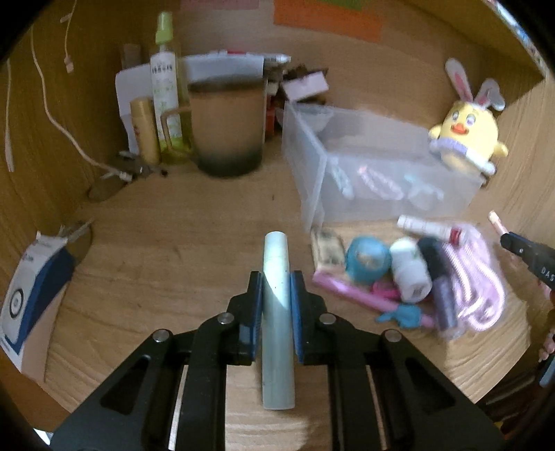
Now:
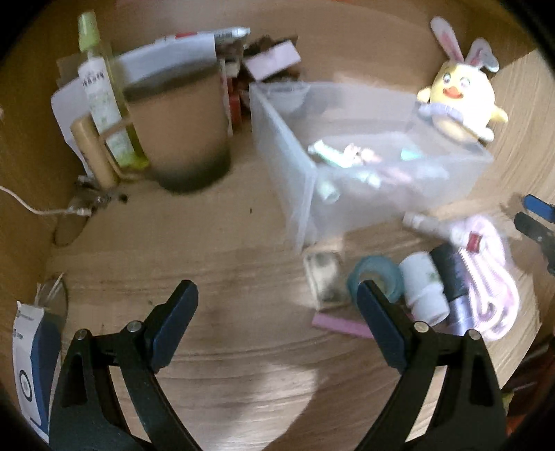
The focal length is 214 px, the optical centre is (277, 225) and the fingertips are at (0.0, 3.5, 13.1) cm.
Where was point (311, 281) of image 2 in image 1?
[315, 248]
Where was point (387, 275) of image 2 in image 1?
[378, 253]
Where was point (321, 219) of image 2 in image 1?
[328, 205]
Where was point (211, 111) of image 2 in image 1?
[254, 115]
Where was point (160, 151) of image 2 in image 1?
[208, 138]
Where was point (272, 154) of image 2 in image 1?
[297, 156]
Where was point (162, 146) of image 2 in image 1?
[211, 134]
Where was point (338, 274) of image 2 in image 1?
[338, 247]
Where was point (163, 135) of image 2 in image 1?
[216, 124]
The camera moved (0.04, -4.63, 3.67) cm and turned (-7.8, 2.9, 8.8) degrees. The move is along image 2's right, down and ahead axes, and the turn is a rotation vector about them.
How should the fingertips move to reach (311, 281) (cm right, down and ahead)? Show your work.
In image 1: (315, 248)
Lens distortion: small
Without the rotation = (315, 248) rotated by (7.8, -2.9, -8.8) degrees = (305, 214)
Parallax in y = 214 − 281 = -67 px
Pixels from centre = 214 − 225 = -11 px
Depth = (focal length × move down − pixels from centre × move ahead) ÷ parallax = (214 × (-4.63) − (-11) × 3.67) ÷ (-67) = (-990.82 − (-40.37)) ÷ (-67) = -950.45 ÷ (-67) = 14.2 cm
Right of the camera ≈ 2.3 cm
Down from the camera ≈ 3.9 cm
From the fingertips = (right, down, depth) − fingertips = (2.3, 3.9, 14.2) − (0.0, 3.5, 13.1) = (2.3, 0.4, 1.1) cm
Would the fingertips close on that exact spot? maybe
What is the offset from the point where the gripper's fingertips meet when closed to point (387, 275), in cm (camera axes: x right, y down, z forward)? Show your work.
In image 1: (378, 253)
Lens distortion: too large to triangulate
Estimated depth ≈ 13.6 cm
Right of the camera ≈ 7.9 cm
Down from the camera ≈ 3.7 cm
From the fingertips = (right, down, depth) − fingertips = (7.9, 3.7, 13.6) − (0.0, 3.5, 13.1) = (7.9, 0.2, 0.5) cm
Would the fingertips close on that exact spot? no
